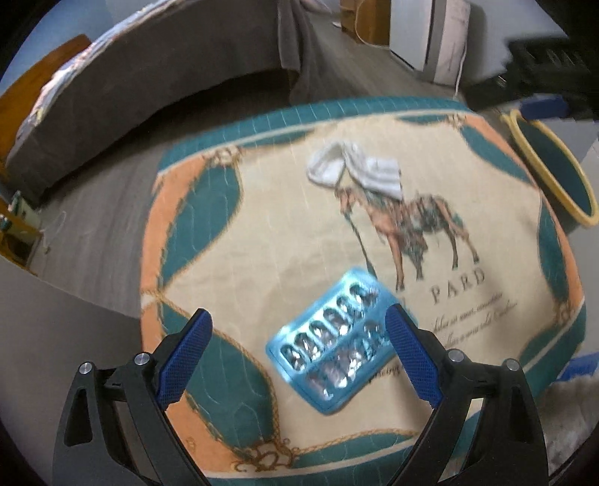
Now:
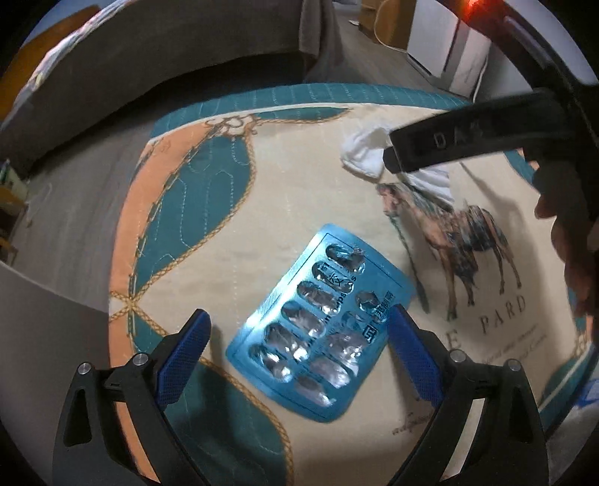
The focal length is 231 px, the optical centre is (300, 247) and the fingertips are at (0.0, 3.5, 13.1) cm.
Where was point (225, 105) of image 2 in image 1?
[216, 139]
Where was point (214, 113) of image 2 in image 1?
[208, 147]
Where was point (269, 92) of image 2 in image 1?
[250, 124]
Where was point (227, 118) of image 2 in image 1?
[218, 150]
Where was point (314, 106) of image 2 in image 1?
[286, 132]
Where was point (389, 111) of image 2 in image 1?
[350, 124]
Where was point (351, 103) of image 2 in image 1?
[316, 123]
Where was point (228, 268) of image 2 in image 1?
[227, 265]
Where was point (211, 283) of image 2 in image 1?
[216, 276]
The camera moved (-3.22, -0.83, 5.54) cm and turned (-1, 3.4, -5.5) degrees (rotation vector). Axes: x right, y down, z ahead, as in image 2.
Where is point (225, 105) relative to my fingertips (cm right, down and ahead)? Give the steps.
Same point in image 1: (216, 139)
Lens distortion: too large to triangulate
Depth by eye ~ 19.8 cm
Right of the camera ~ -7.7 cm
Down from the camera ~ -14.7 cm
Offset = (right, down, depth) - fingertips = (-7.7, -14.7, 19.8) - (0.0, 3.5, 13.1) = (-7.7, -18.2, 6.7) cm
Between the fingers? no
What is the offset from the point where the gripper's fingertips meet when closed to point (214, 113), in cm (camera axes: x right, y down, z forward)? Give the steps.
Same point in image 1: (208, 147)
Lens distortion: too large to triangulate
Depth by eye ~ 19.4 cm
Right of the camera ~ -8.7 cm
Down from the camera ~ -13.6 cm
Offset = (right, down, depth) - fingertips = (-8.7, -13.6, 19.4) - (0.0, 3.5, 13.1) = (-8.7, -17.1, 6.3) cm
Between the fingers? no
